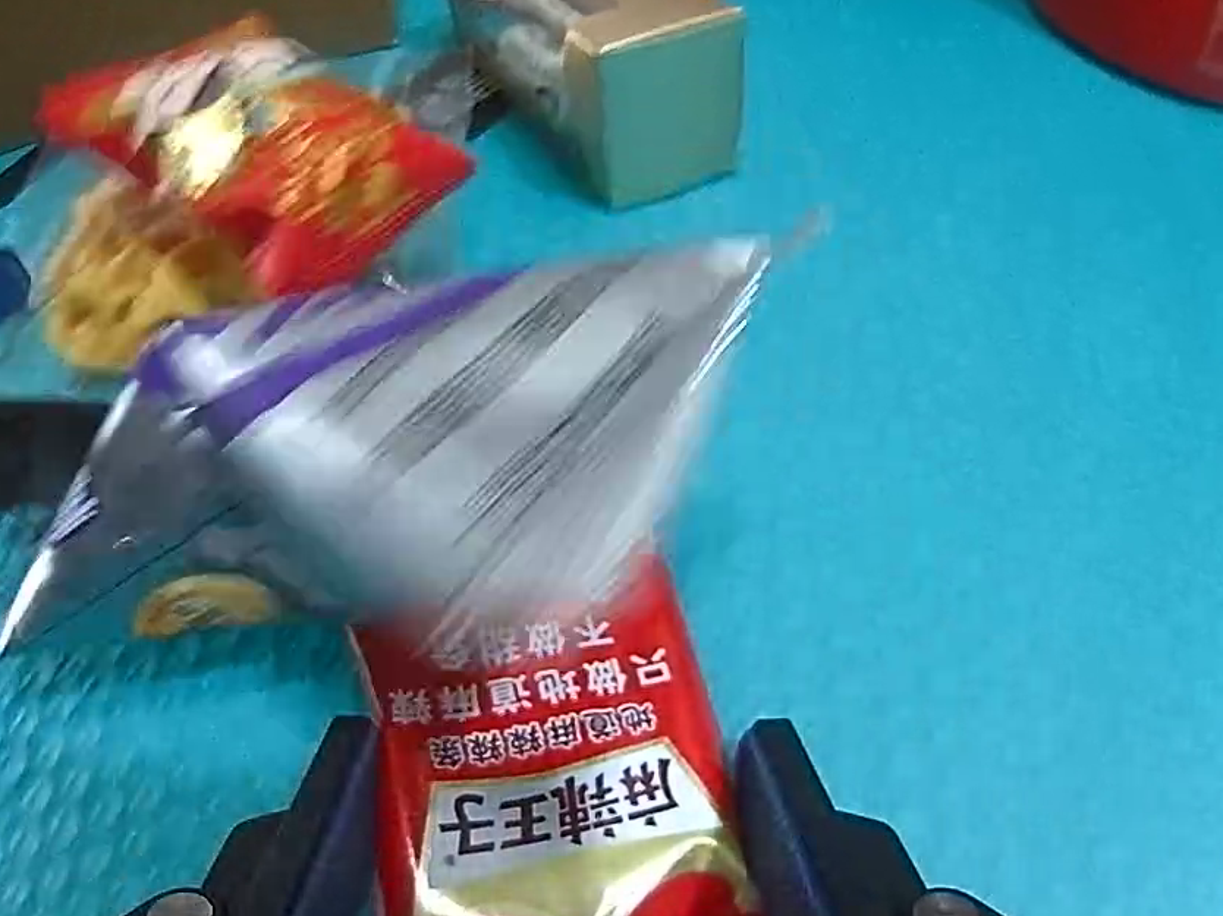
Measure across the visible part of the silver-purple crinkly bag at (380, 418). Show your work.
Actual span ≈ 3.9 cm
Endpoints: (362, 287), (408, 617)
Apparent span = √((408 − 362)² + (617 − 287)²) = 333 px
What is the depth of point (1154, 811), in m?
0.112
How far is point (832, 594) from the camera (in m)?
0.142
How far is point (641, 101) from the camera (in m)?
0.178
